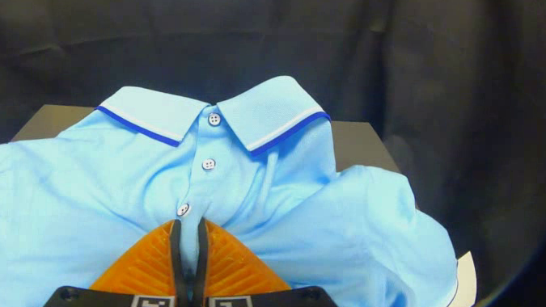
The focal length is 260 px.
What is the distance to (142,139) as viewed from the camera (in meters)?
0.17

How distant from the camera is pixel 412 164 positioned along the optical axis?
0.79 meters

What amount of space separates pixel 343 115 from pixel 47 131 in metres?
0.93

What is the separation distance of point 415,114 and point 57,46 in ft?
3.66

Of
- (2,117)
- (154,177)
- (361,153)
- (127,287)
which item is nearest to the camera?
(127,287)

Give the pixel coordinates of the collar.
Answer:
(261, 115)

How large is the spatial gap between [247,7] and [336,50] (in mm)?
332

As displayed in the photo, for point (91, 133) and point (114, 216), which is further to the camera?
point (91, 133)

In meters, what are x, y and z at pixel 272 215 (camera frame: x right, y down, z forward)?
(0.001, 0.044, 0.159)

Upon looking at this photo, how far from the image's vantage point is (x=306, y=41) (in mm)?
722

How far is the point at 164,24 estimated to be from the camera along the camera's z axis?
0.57 m

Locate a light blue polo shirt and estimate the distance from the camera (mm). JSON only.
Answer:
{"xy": [58, 209], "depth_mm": 122}

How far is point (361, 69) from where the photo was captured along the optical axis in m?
0.84

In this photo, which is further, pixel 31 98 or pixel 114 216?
pixel 31 98

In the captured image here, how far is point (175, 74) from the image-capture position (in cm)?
68.4

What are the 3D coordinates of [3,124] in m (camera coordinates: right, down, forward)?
(-0.872, -0.069, 0.508)

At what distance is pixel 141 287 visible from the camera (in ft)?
0.26

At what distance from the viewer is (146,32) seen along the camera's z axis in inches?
22.48

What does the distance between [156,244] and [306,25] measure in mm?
763
